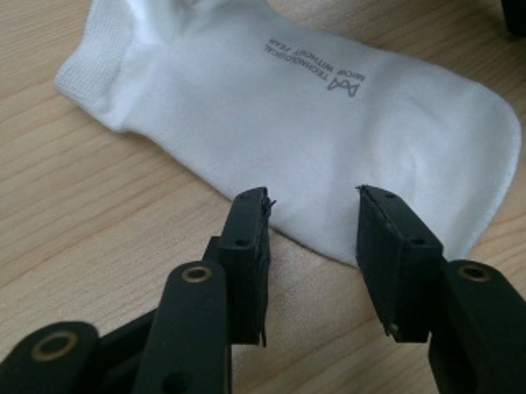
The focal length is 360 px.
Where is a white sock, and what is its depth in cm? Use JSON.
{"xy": [299, 112], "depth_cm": 12.9}
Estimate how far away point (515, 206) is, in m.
0.117
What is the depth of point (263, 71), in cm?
13.2
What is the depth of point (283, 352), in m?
0.102
